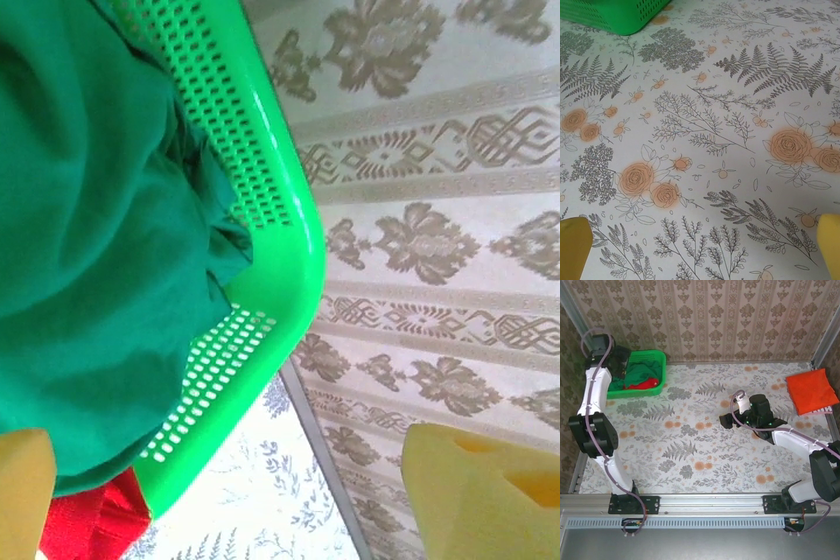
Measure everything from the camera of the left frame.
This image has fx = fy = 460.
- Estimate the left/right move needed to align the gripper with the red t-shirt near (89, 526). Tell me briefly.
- Should be 57 millimetres to the left.
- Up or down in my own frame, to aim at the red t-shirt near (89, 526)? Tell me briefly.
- Down from the camera's view.
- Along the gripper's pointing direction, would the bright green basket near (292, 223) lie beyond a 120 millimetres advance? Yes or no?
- Yes
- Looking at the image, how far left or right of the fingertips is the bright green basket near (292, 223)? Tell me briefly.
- 50 millimetres to the right, roughly.
